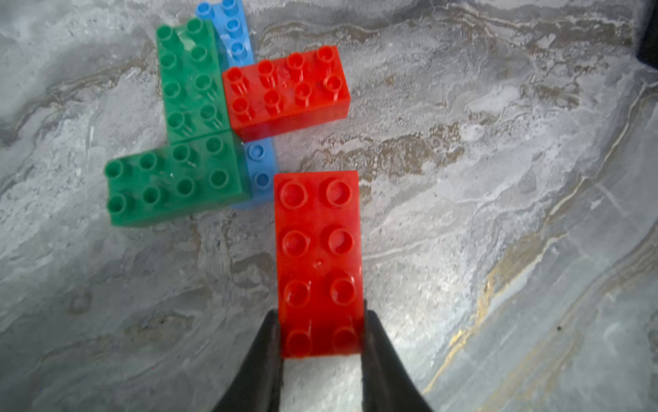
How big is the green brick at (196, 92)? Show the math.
Real size ≈ 6.0 cm
Opposite edges: (188, 21), (202, 136)
Apparent size = √((202 - 188)² + (136 - 21)²) = 116 px
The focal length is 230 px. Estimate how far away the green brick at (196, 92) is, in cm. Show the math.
Depth = focal length × real size / apparent size = 230 × 6.0 / 116 = 11.9 cm
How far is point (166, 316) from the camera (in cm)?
13.7
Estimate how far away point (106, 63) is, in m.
0.166
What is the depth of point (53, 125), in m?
0.158
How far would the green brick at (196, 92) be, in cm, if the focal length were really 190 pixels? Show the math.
Depth = focal length × real size / apparent size = 190 × 6.0 / 116 = 9.8 cm
